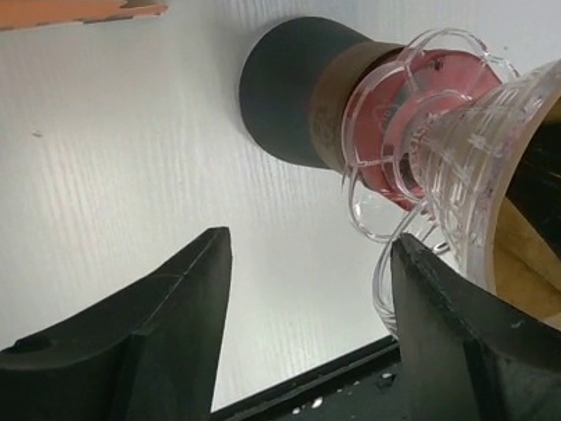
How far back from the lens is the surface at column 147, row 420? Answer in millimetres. 84
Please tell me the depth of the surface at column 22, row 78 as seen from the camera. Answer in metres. 0.271
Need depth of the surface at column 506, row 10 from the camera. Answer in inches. 15.2
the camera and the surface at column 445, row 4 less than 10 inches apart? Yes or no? No
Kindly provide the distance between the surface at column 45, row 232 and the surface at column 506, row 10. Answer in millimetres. 347
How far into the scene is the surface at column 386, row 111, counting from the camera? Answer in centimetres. 21.6
